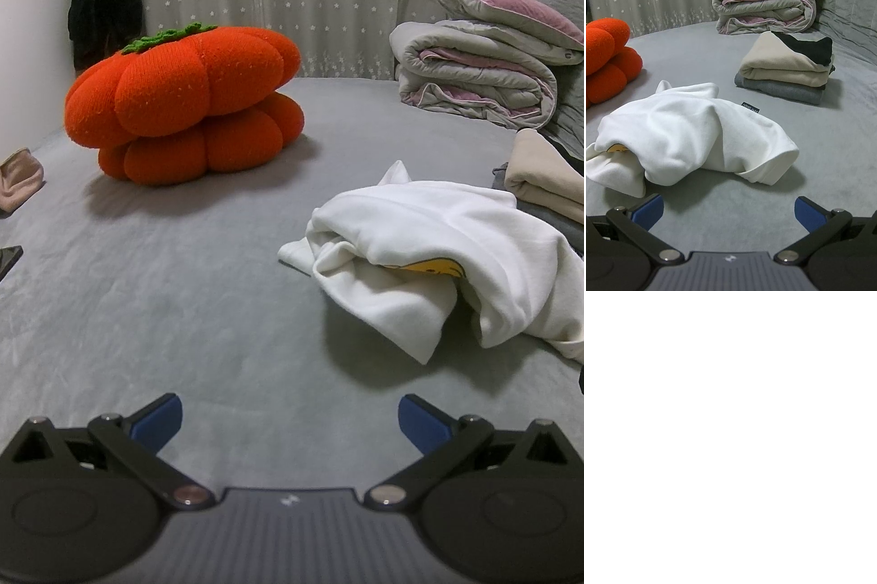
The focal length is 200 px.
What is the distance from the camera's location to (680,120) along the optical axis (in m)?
0.25

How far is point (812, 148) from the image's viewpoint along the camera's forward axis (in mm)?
295

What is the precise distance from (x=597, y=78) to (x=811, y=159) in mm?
546

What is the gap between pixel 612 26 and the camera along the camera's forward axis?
0.41m

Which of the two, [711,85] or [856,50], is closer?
[711,85]

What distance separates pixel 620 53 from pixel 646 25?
6.207 ft

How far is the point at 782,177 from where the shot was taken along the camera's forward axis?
10.28 inches

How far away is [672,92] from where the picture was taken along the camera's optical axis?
12.07 inches

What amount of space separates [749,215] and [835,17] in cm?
95.8

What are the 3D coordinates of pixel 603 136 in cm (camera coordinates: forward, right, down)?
(21.6, -15.9, -1.2)

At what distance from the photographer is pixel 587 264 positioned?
0.131 ft

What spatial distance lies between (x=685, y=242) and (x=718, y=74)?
1.420ft

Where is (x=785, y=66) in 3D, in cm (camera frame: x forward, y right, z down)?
(36.1, 10.5, -15.2)

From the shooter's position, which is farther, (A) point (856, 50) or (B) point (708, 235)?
(A) point (856, 50)

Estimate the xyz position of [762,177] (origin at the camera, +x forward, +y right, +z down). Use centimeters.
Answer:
(24.3, 3.7, 3.8)

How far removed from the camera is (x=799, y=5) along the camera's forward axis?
748 mm

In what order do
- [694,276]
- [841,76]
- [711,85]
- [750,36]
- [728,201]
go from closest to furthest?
[694,276] → [728,201] → [711,85] → [841,76] → [750,36]

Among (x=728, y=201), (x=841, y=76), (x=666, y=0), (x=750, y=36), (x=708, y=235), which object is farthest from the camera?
(x=666, y=0)

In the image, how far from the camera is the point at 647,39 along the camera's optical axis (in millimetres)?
1065

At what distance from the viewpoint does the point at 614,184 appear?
21.9cm

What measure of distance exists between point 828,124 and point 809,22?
0.73 m

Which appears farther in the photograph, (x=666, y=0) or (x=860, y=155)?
(x=666, y=0)

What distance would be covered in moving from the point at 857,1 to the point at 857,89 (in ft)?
1.71
